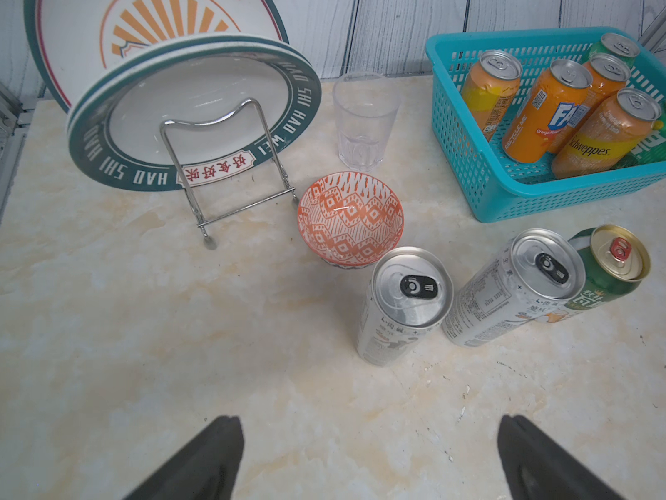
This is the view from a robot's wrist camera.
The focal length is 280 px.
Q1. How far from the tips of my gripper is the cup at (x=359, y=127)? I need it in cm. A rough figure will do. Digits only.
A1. 31

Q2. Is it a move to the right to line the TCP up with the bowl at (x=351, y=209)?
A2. no

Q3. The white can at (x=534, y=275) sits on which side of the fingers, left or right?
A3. right

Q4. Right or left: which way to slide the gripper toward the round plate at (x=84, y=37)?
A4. left

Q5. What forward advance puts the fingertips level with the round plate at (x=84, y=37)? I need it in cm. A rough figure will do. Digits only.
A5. 20

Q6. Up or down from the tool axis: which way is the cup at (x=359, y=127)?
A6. up

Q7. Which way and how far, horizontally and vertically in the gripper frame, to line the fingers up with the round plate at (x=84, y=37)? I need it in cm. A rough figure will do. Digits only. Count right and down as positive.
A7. [-21, -14]

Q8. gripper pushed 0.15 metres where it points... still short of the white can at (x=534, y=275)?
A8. no

